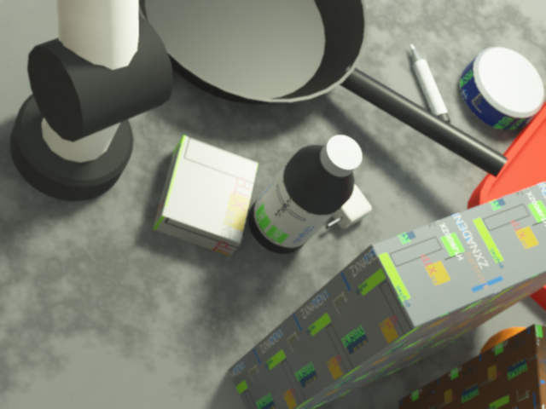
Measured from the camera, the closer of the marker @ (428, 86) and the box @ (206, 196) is the box.
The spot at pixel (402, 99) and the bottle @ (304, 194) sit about 19.4 cm from each other.
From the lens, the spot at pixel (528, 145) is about 106.7 cm away.
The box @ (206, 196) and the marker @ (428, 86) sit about 29.8 cm from each other.
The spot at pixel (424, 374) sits 90.1 cm from the camera.
